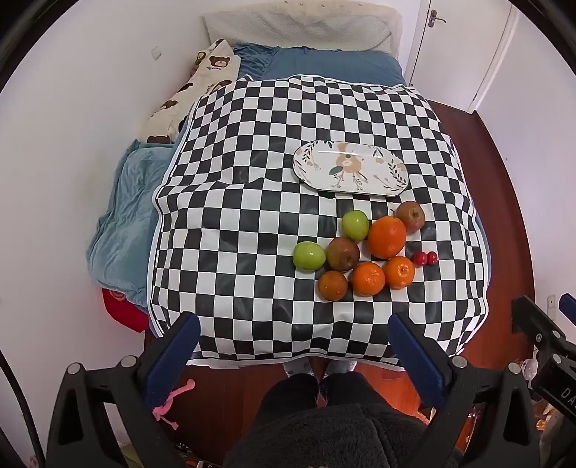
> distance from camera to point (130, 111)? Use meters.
0.861 metres
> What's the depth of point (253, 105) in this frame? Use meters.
0.599 metres
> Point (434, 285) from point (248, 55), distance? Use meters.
1.937 metres
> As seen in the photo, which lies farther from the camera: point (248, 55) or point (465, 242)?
point (248, 55)
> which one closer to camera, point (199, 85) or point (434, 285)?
point (434, 285)
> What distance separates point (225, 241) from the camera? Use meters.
0.486 metres
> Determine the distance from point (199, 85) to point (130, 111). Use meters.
0.536 metres
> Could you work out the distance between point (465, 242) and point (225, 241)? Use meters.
0.596 metres
